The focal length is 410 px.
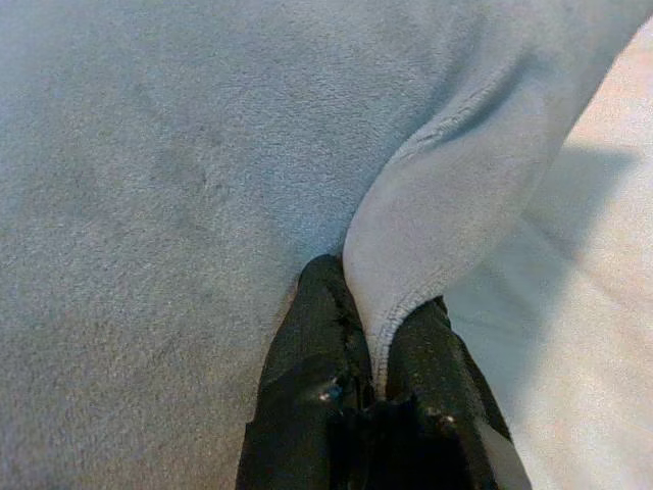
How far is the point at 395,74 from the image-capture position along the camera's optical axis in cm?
10.7

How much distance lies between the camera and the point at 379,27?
0.107 metres

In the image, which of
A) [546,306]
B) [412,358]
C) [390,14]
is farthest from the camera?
[546,306]

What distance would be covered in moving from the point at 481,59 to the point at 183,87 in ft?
0.255

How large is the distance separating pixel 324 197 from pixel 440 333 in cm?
4.7

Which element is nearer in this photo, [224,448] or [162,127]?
[224,448]

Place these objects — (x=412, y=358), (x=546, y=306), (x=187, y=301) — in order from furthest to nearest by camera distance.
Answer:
1. (x=546, y=306)
2. (x=187, y=301)
3. (x=412, y=358)

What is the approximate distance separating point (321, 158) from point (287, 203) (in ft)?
0.047

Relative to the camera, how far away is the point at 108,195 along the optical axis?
9.0 centimetres

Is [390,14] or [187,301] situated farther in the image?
[390,14]

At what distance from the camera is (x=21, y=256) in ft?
0.265

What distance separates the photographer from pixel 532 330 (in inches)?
10.03

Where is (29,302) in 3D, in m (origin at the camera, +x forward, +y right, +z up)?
(0.078, -0.057, -0.011)

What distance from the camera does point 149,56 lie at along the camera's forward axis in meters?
0.101

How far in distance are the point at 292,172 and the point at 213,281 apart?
32 millimetres

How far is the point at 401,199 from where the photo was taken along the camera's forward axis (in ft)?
0.307

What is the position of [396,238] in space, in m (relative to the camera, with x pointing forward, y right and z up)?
(0.086, 0.014, 0.001)

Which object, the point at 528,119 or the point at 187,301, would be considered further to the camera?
the point at 528,119

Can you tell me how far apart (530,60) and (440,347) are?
0.291ft

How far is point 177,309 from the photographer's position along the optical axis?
0.277 feet

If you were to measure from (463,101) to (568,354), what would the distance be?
0.198 m

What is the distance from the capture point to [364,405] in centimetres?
6.3

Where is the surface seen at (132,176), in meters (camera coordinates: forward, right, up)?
(0.093, -0.045, 0.015)
